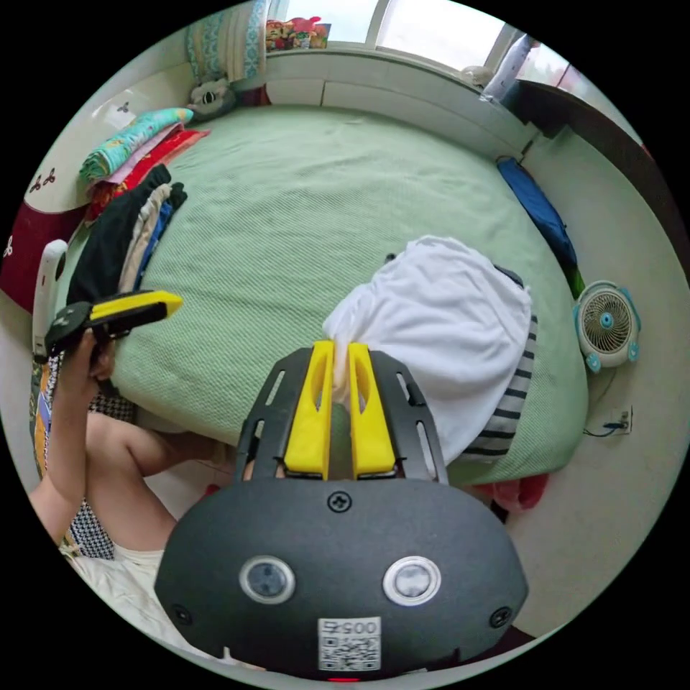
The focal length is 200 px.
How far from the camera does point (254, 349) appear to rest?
0.930ft

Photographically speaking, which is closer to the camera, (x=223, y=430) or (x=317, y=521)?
(x=317, y=521)

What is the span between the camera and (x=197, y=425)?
26.0cm

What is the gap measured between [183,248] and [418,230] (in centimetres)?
51.8

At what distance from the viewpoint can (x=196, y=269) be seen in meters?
0.311

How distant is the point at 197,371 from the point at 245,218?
0.328 meters

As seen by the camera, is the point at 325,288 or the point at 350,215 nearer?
the point at 325,288

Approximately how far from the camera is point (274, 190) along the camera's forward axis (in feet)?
1.227

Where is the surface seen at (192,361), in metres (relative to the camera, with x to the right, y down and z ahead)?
(-0.250, 0.021, 0.269)

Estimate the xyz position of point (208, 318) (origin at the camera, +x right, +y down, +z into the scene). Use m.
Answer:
(-0.237, -0.051, 0.291)

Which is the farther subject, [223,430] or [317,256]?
[317,256]

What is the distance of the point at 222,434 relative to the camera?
26.0 centimetres

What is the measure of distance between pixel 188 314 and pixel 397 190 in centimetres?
56.6

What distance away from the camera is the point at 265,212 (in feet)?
1.167

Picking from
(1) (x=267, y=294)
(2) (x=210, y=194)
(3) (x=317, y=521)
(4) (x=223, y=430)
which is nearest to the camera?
(3) (x=317, y=521)

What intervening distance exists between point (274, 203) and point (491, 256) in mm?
538

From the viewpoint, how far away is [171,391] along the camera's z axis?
25.8 centimetres

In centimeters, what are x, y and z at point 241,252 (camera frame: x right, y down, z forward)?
(-20.4, -18.3, 32.8)

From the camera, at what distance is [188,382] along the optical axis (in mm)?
263

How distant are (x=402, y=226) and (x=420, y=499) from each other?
469 mm

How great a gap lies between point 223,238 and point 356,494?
0.468 m

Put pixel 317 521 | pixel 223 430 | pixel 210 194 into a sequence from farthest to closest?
1. pixel 210 194
2. pixel 223 430
3. pixel 317 521

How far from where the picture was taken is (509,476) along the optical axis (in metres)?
0.312
